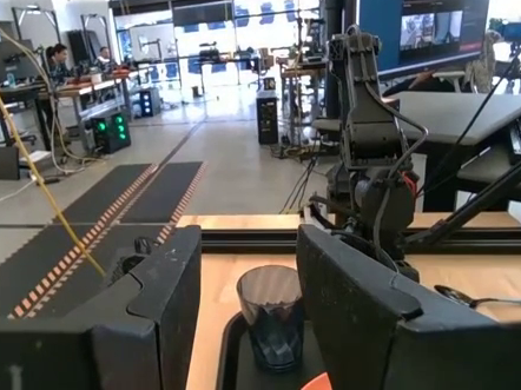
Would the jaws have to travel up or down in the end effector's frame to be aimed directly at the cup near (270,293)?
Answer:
It's down in the gripper's frame.
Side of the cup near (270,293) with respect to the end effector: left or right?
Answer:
Looks like right.
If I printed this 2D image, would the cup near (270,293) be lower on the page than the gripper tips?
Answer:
Yes.
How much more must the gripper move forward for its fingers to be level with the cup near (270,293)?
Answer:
Still 32.5 cm.
